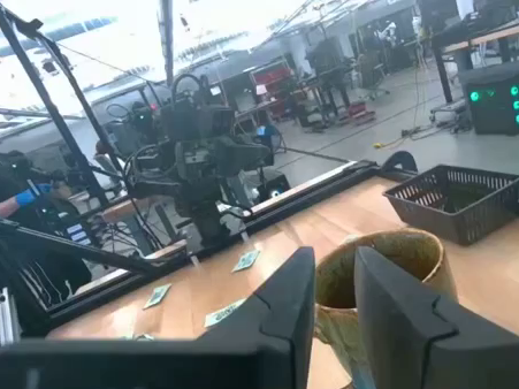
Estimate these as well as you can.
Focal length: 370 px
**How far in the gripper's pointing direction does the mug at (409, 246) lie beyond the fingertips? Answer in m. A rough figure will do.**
0.17 meters

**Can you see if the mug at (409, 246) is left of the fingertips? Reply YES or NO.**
NO

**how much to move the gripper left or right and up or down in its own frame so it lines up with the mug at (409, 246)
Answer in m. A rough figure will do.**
right: 0.07 meters, down: 0.08 meters

